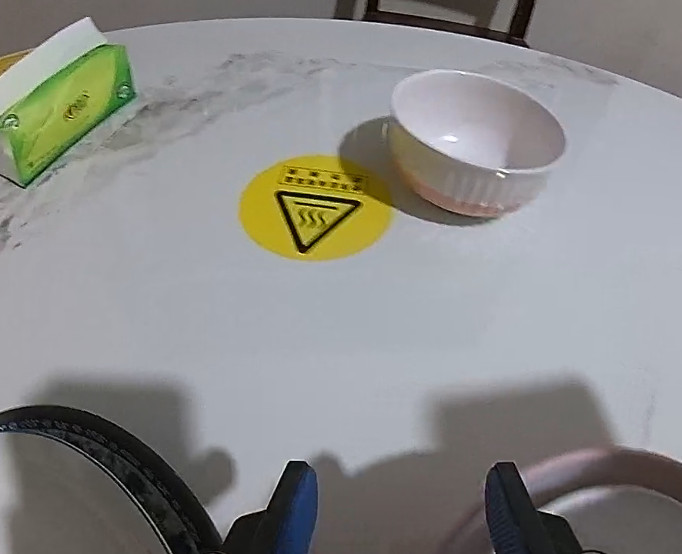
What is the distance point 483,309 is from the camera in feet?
0.854

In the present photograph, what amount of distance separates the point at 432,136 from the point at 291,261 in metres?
0.144

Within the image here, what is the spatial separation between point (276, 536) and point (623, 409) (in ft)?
0.734

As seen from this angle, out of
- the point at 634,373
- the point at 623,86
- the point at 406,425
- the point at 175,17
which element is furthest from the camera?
the point at 175,17

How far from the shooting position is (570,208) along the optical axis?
1.059ft

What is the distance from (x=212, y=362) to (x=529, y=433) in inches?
6.54

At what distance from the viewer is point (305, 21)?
0.502 metres

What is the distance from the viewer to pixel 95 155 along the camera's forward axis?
339 mm

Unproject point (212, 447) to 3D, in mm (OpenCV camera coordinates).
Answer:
(-62, 77, 206)

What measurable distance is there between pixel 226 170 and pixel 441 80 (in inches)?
6.34

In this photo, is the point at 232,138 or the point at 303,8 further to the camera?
the point at 303,8

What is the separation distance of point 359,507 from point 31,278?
9.77 inches

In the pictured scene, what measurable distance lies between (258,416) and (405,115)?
0.206m

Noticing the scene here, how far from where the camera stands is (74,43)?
31.9 centimetres

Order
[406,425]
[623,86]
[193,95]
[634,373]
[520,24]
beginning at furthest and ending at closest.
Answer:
[520,24]
[623,86]
[193,95]
[634,373]
[406,425]

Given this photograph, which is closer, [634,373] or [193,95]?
[634,373]

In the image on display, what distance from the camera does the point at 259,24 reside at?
495mm

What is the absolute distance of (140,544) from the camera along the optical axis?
149mm

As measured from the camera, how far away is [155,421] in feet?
0.696

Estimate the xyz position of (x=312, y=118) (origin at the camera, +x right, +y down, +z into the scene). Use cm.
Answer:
(-2.5, -12.8, 36.7)

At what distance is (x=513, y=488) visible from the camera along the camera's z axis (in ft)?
0.302

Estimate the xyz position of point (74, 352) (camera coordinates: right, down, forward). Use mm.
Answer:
(-151, 36, 234)

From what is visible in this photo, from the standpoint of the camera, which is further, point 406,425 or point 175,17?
point 175,17
